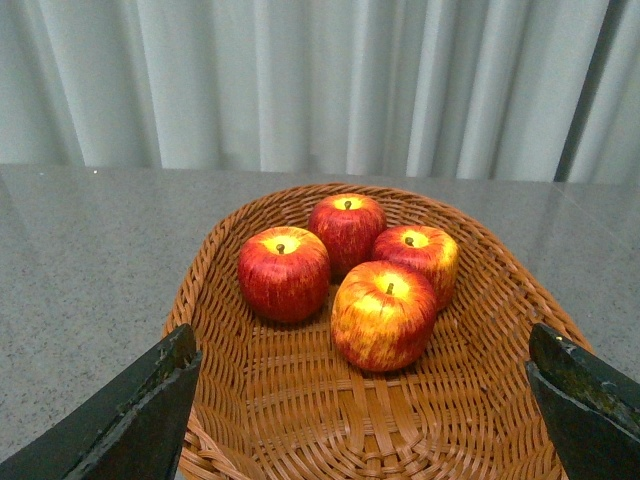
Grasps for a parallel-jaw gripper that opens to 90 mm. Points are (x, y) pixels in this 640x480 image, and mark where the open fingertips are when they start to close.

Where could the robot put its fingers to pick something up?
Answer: [[323, 304], [446, 340]]

